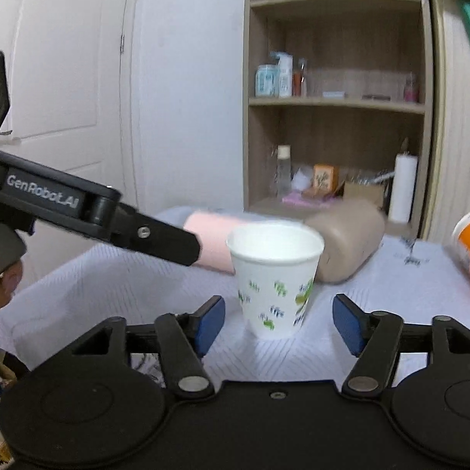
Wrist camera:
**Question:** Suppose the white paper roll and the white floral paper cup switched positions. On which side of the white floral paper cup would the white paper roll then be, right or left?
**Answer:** left

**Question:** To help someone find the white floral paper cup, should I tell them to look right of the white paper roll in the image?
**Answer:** no

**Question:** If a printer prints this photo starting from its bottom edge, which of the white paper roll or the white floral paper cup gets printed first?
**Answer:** the white floral paper cup

